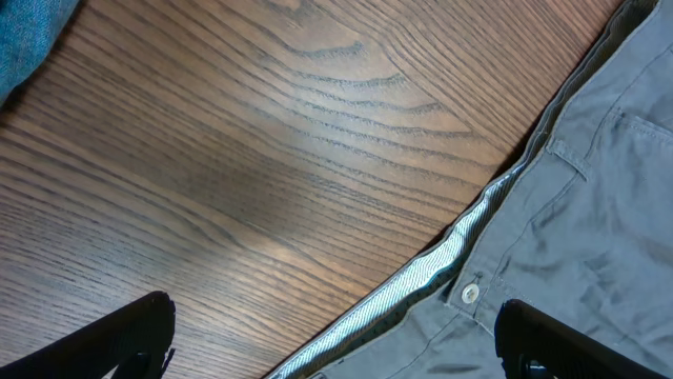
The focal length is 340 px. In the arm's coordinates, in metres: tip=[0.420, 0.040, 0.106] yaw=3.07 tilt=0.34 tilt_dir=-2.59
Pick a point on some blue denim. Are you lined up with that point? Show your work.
Blue denim: at (34, 19)
Where the gripper would land: (281, 200)
Gap right in the picture ~ -0.096 m
Gap up in the picture ~ 0.085 m
Picture right, in the arm's axes = (cos(yaw), sin(yaw)) = (cos(3.07), sin(3.07)) = (-0.997, 0.072)
Picture up, in the arm's axes = (-sin(yaw), cos(yaw)) = (-0.072, -0.997)
Move = gap right * picture right + gap up * picture up = -0.096 * (-0.997, 0.072) + 0.085 * (-0.072, -0.997) = (0.090, -0.092) m
Target = tip + move = (0.420, 0.040) + (0.090, -0.092) = (0.510, -0.052) m
Distance to move = sqrt(0.090**2 + (-0.092)**2) = 0.129 m
Lined up (within 0.02 m)? 0.129 >= 0.02, so no
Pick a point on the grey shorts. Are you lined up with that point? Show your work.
Grey shorts: at (559, 243)
Where the gripper would land: (281, 200)
Gap right in the picture ~ 0.219 m
Gap up in the picture ~ -0.050 m
Picture right, in the arm's axes = (cos(yaw), sin(yaw)) = (cos(3.07), sin(3.07)) = (-0.997, 0.072)
Picture up, in the arm's axes = (-sin(yaw), cos(yaw)) = (-0.072, -0.997)
Move = gap right * picture right + gap up * picture up = 0.219 * (-0.997, 0.072) + (-0.050) * (-0.072, -0.997) = (-0.215, 0.066) m
Target = tip + move = (0.420, 0.040) + (-0.215, 0.066) = (0.205, 0.106) m
Distance to move = sqrt((-0.215)**2 + 0.066**2) = 0.225 m
Lined up (within 0.02 m)? 0.225 >= 0.02, so no
